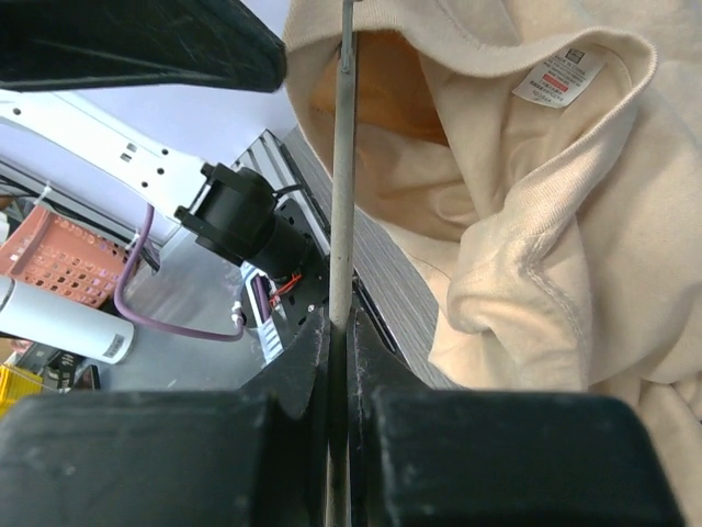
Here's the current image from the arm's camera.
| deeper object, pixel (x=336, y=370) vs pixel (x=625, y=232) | Pixel (x=625, y=232). |
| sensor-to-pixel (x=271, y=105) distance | 70 cm. |
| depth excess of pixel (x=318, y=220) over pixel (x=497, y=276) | 34 cm. |
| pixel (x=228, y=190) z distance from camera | 40 cm. |
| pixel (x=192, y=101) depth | 66 cm. |
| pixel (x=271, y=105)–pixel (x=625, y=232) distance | 61 cm. |
